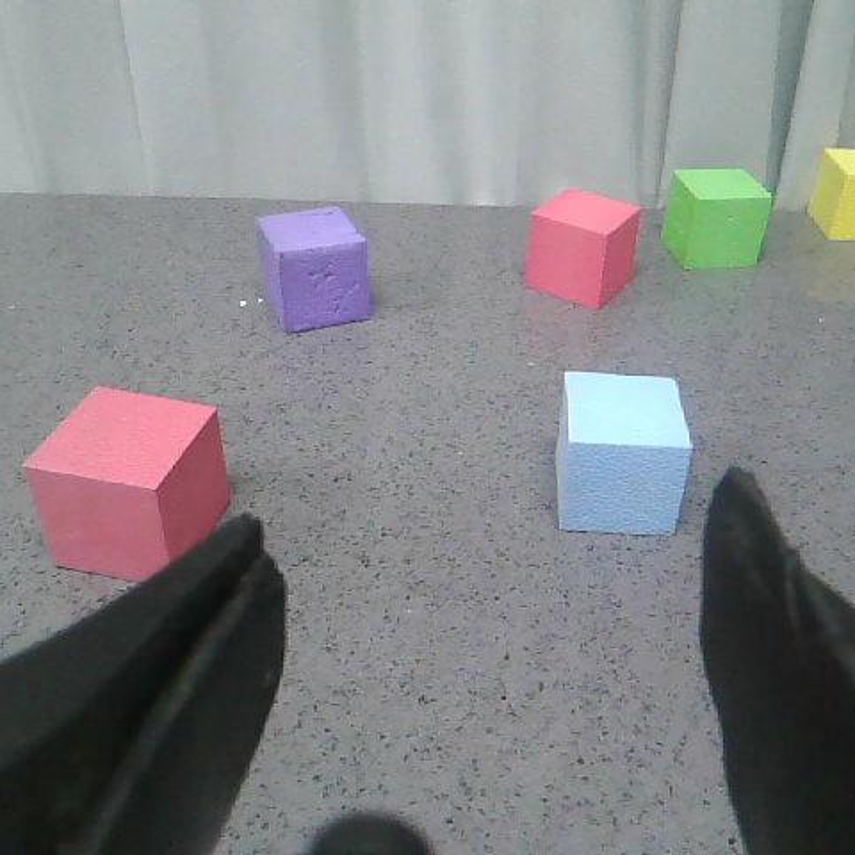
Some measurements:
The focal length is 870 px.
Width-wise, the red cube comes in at 92mm.
